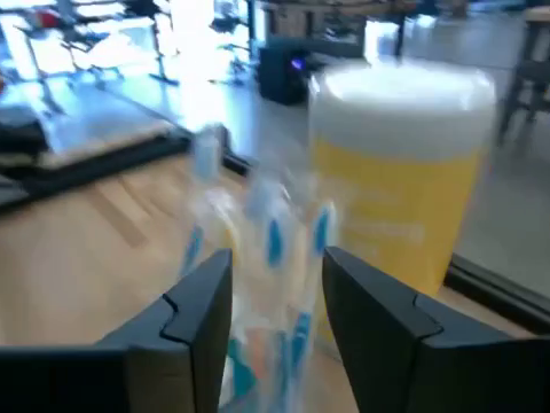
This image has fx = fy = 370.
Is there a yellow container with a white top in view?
Yes, there is one on the right side of the photo.
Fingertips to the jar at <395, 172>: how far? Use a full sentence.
Right now, the jar at <395, 172> is 4.7 inches from the gripper tips.
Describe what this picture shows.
A blurry view past two black gripper fingers shows a clear holder of blue and white toothbrush-like sticks beside a yellow container with a white top on a wooden surface, with a room with a shiny grey floor behind.
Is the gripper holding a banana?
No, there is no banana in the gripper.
